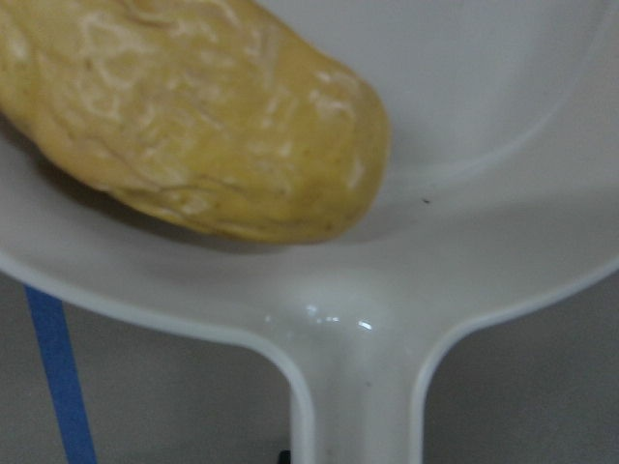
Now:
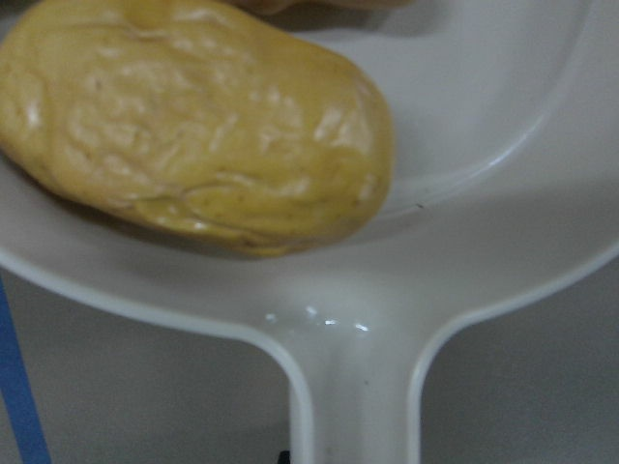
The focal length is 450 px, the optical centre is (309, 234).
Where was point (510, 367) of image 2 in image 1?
[566, 420]
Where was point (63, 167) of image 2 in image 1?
moved
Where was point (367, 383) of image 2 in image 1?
moved
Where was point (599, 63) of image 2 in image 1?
out of view
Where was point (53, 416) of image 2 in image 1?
out of view
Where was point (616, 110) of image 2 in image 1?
out of view
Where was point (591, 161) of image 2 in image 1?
out of view
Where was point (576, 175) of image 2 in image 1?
out of view
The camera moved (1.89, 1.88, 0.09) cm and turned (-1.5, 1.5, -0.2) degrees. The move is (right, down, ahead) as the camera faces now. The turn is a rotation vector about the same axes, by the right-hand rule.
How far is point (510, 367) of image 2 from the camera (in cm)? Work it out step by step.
Same point in image 1: (566, 420)
Lens distortion: small
Without the rotation = (566, 420) rotated by (1.5, -1.5, 0.2) degrees = (547, 405)
Disparity in y = 405 − 367 = 38 px
Pixels from centre = 405 − 234 = 171 px
Depth = (focal length × move down − pixels from centre × move ahead) / disparity = (450 × 1.88 − 171 × 0.09) / 38 = (846 − 15.39) / 38 = 830.61 / 38 = 21.9 cm
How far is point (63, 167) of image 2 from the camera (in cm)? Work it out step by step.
Same point in image 1: it moved, so can't triangulate
Estimated depth ≈ 9.8 cm
